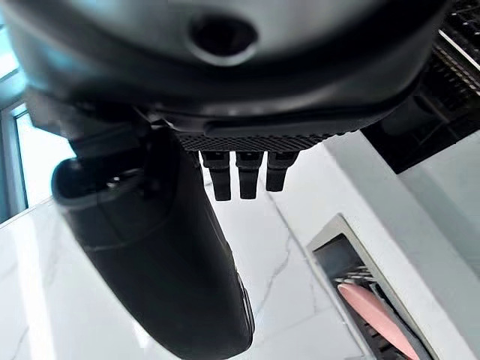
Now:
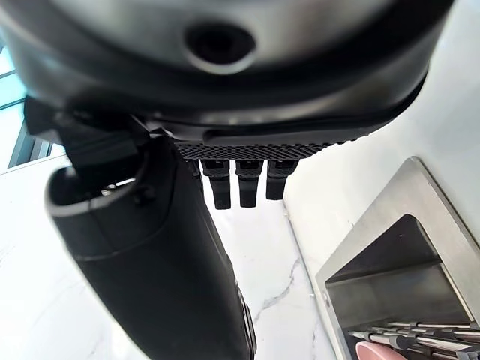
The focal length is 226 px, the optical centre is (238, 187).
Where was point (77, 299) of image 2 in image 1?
hidden
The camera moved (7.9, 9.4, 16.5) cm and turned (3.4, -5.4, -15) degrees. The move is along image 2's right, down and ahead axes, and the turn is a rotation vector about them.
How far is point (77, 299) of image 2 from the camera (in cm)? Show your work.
Same point in image 1: hidden, so can't triangulate
Depth: about 50.4 cm
